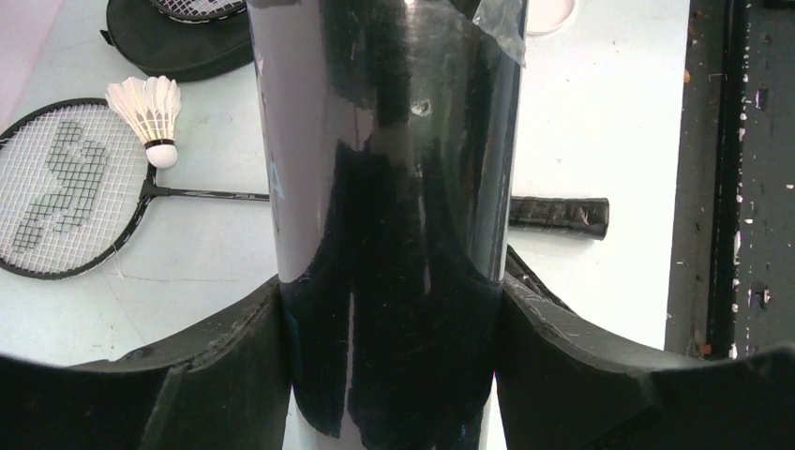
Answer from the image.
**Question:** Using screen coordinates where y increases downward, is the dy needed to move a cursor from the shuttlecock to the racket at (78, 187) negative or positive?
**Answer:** positive

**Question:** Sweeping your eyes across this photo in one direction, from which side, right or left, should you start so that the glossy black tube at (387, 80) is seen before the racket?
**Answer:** right

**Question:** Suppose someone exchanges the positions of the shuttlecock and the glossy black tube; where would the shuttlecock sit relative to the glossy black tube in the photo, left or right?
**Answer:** right

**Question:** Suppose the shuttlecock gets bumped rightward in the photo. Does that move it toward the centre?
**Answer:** yes

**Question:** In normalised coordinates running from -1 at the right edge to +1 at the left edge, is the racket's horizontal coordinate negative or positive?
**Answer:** positive

